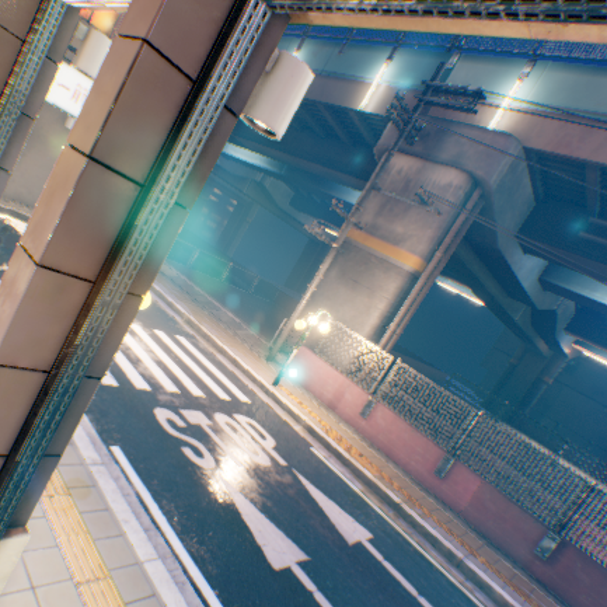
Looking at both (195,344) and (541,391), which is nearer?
(195,344)

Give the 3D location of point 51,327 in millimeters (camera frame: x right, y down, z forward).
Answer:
(-1328, 126, 2194)

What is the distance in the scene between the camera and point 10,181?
15201 mm

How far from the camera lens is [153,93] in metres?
2.07

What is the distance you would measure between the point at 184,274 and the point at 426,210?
1195 cm

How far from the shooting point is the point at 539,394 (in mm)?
49572

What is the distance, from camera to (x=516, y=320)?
28.6 metres

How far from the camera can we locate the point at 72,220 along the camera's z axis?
2.04m

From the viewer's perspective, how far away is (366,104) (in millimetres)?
17706

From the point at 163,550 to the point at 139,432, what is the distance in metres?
2.25

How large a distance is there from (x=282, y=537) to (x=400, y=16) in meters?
6.22

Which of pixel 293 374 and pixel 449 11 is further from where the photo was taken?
pixel 293 374

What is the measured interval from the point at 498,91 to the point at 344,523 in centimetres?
1371

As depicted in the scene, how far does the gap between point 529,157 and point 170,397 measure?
42.8 feet

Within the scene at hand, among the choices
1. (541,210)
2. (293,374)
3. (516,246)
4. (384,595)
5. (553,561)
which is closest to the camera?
(384,595)

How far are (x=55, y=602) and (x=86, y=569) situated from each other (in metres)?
0.41

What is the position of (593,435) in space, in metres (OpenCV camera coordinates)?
(27.02, 12.62, 46.23)

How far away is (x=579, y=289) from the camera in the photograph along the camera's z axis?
67.7ft

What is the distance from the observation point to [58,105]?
596 inches

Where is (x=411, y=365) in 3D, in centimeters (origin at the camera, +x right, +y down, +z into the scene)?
(840, 505, 3749)

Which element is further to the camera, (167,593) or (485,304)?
(485,304)

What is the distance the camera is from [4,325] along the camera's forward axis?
6.74 ft

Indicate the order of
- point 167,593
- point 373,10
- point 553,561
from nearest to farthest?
point 373,10 → point 167,593 → point 553,561
